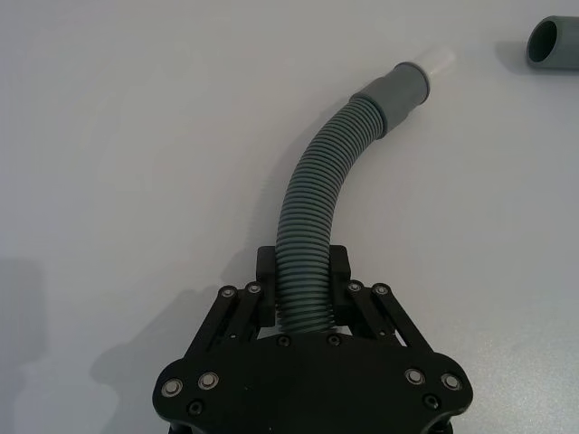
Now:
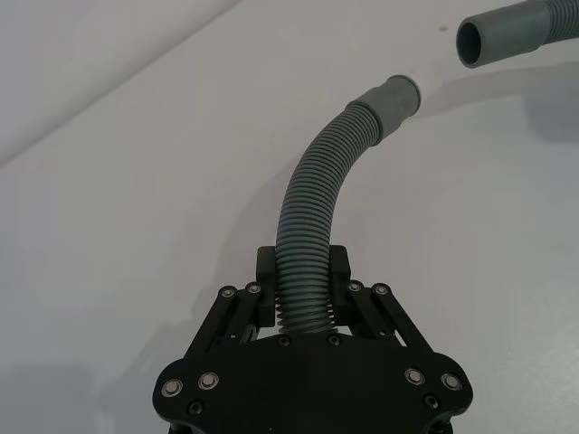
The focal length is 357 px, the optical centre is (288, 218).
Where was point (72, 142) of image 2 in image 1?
out of view
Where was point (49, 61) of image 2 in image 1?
out of view
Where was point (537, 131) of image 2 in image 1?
out of view
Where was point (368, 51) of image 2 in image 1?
out of view
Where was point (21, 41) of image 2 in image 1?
out of view
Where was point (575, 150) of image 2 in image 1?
out of view
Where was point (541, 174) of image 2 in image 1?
out of view
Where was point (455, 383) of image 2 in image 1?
on the gripper
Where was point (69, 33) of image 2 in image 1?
out of view
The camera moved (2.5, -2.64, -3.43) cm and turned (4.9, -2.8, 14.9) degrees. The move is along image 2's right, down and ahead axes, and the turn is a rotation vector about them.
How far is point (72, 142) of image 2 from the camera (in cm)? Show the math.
Same point in image 1: out of view, so can't triangulate
Depth by eye ≈ 23.8 cm
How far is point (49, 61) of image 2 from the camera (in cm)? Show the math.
Same point in image 1: out of view, so can't triangulate
Depth by eye ≈ 22.3 cm
